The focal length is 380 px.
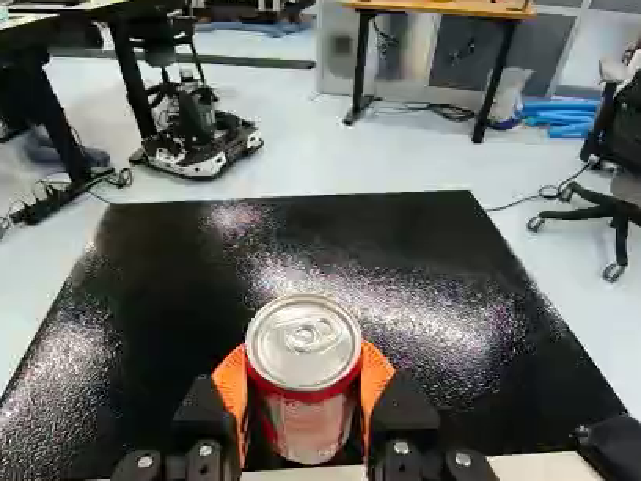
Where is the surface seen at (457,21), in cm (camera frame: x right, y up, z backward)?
(89.4, 141.8, -273.5)

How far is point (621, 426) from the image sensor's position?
0.808 ft

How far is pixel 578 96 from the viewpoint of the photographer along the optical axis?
2.86 meters

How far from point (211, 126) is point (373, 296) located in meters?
2.16

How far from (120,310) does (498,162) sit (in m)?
2.50

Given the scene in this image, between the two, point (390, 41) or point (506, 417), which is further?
point (390, 41)

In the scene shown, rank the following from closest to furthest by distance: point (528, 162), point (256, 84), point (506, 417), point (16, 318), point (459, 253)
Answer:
1. point (506, 417)
2. point (459, 253)
3. point (16, 318)
4. point (528, 162)
5. point (256, 84)

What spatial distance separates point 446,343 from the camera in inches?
12.34

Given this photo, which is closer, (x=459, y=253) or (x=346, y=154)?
(x=459, y=253)

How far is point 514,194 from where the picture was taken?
2129 millimetres

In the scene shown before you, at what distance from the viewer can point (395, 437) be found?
123 millimetres

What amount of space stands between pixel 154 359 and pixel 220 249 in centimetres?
14.7

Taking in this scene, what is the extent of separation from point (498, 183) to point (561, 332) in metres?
2.09

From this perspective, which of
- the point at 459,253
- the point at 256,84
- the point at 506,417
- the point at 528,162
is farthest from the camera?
the point at 256,84

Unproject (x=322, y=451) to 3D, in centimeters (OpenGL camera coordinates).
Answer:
(0.2, -12.1, -20.1)

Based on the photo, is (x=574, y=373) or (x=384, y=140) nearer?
(x=574, y=373)

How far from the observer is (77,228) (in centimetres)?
180.8

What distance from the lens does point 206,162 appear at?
2130 mm

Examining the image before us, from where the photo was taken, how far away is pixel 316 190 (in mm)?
2126

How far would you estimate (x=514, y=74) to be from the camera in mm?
2677

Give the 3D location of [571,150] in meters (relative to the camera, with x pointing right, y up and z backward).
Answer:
(1.591, 0.560, -2.574)

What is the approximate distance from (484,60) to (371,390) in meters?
3.13

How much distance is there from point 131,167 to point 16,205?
0.64 meters
